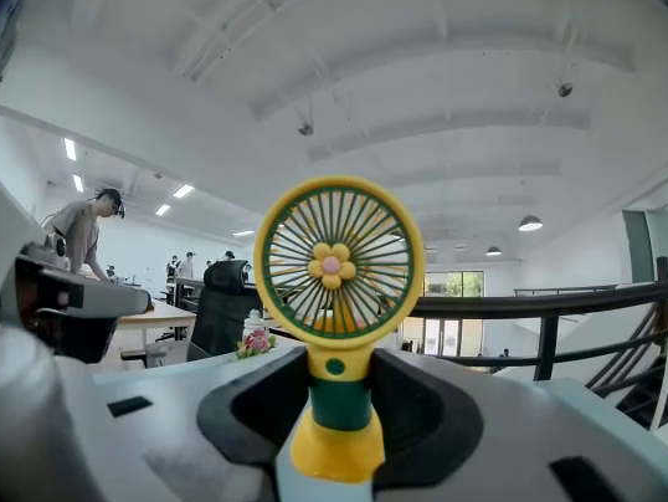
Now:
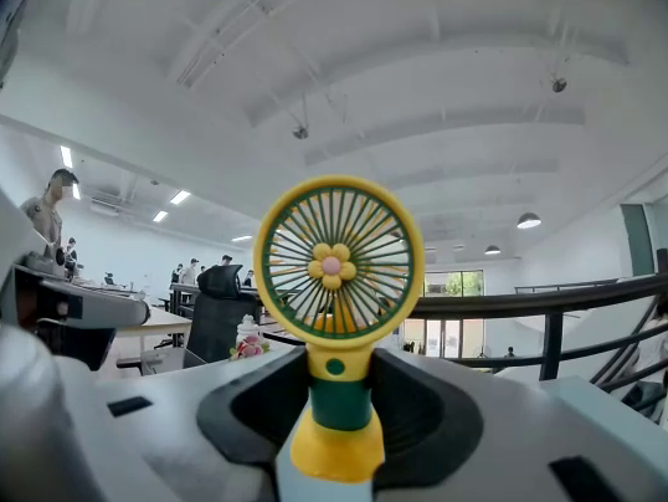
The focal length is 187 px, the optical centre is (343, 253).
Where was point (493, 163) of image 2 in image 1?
[497, 165]
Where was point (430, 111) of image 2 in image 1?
[435, 111]
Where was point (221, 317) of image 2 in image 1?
[225, 311]
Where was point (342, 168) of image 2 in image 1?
[343, 167]
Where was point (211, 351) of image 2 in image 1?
[215, 344]
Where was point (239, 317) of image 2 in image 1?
[244, 312]
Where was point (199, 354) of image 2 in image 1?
[203, 347]
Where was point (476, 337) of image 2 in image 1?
[474, 337]
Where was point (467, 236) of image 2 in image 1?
[468, 237]
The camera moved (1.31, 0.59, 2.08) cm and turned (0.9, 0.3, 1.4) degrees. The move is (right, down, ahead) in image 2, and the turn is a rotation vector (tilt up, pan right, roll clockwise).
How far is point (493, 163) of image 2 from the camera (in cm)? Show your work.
Match in image 1: (497, 165)
Lens distortion: too large to triangulate
Depth ~ 302.5 cm
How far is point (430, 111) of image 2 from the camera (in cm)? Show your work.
Match in image 1: (435, 111)
Lens distortion: too large to triangulate
Depth ~ 231.0 cm
